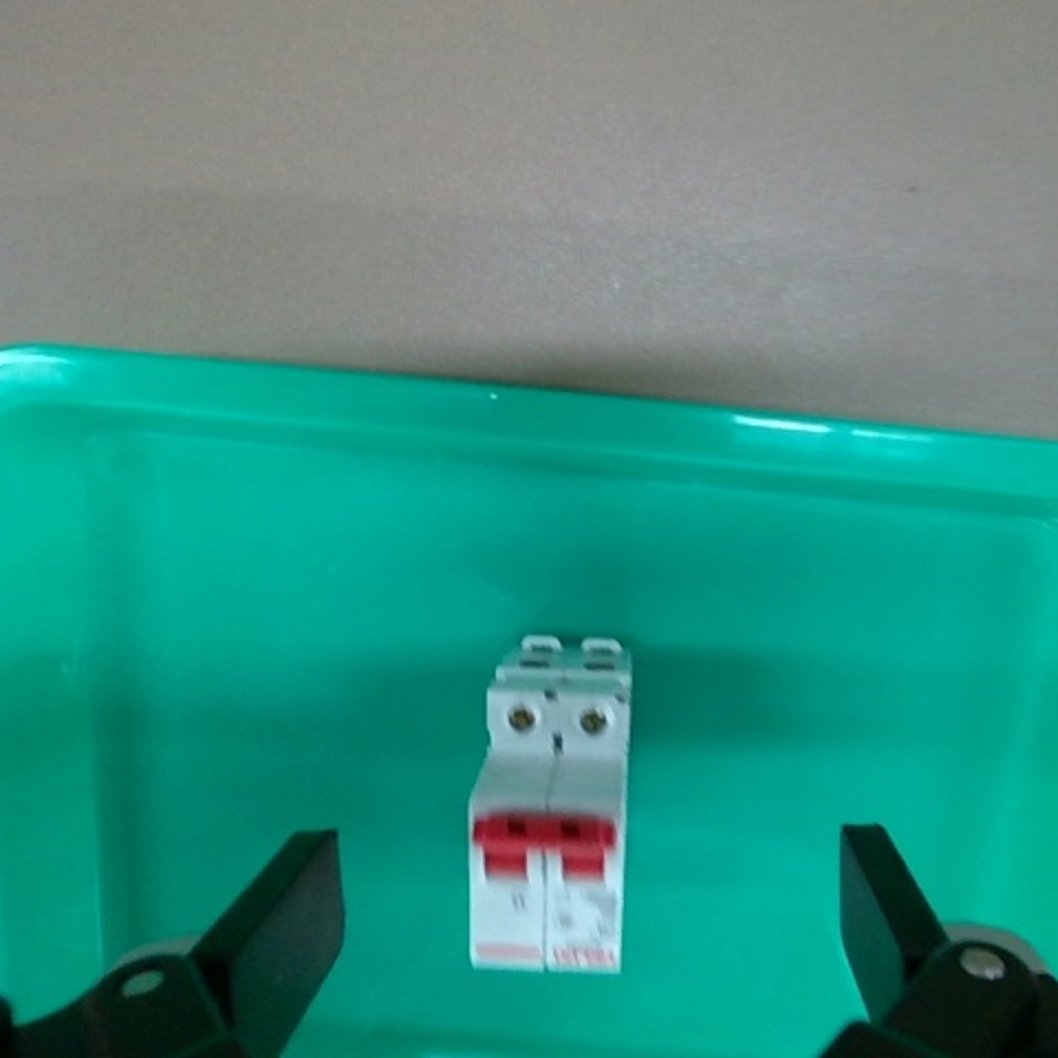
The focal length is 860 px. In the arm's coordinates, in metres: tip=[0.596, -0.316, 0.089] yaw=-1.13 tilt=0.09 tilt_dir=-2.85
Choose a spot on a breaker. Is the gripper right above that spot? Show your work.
Breaker: at (549, 787)
Where the gripper would land: (603, 733)
Offset right in the picture ~ -0.012 m
Offset up in the picture ~ -0.007 m
Picture right, in the arm's axes = (cos(yaw), sin(yaw)) = (cos(-1.13), sin(-1.13)) = (0.427, -0.904)
Picture up, in the arm's axes = (-sin(yaw), cos(yaw)) = (0.904, 0.427)
Move = offset right * picture right + offset up * picture up = -0.012 * (0.427, -0.904) + (-0.007) * (0.904, 0.427) = (-0.011, 0.008) m
New position = tip + move = (0.596, -0.316) + (-0.011, 0.008) = (0.585, -0.308) m
Length of the move = sqrt((-0.011)**2 + 0.008**2) = 0.014 m
Lined up (within 0.02 m)? 0.014 < 0.02, so yes
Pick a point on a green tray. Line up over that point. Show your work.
Green tray: at (236, 589)
Where the gripper would land: (603, 733)
Offset right in the picture ~ -0.110 m
Offset up in the picture ~ 0.027 m
Picture right, in the arm's axes = (cos(yaw), sin(yaw)) = (cos(-1.13), sin(-1.13)) = (0.427, -0.904)
Picture up, in the arm's axes = (-sin(yaw), cos(yaw)) = (0.904, 0.427)
Move = offset right * picture right + offset up * picture up = -0.110 * (0.427, -0.904) + 0.027 * (0.904, 0.427) = (-0.023, 0.111) m
New position = tip + move = (0.596, -0.316) + (-0.023, 0.111) = (0.573, -0.205) m
Length of the move = sqrt((-0.023)**2 + 0.111**2) = 0.113 m
Lined up already (within 0.02 m)? 0.113 >= 0.02, so no
